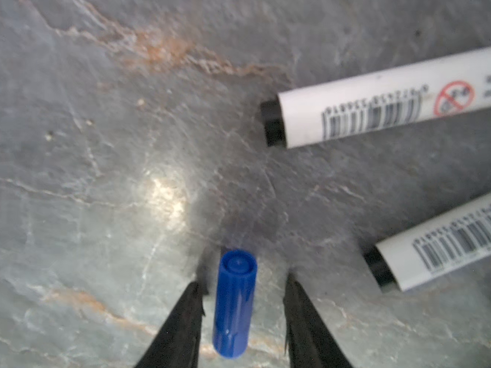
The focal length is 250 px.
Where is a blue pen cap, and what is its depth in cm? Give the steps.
Position in the image: (234, 305)
Edge pixels: (227, 357), (240, 250)
Apparent span = √((240 − 227)² + (357 − 250)²) = 108 px
Real span ≈ 3.8 cm
Distance = focal length × real span / apparent span = 250 × 3.8 / 108 = 8.8 cm
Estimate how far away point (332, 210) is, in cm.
8.5
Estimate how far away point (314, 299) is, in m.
0.097
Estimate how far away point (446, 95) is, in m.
0.060
